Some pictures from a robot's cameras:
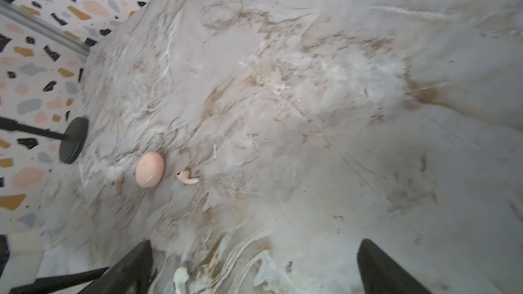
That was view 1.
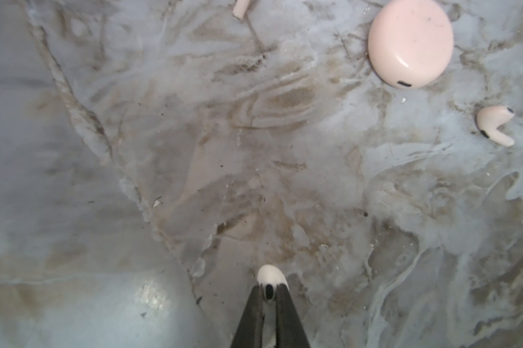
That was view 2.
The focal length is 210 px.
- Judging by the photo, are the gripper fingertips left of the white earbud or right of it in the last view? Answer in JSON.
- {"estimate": "left"}
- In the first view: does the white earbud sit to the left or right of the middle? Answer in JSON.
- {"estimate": "left"}
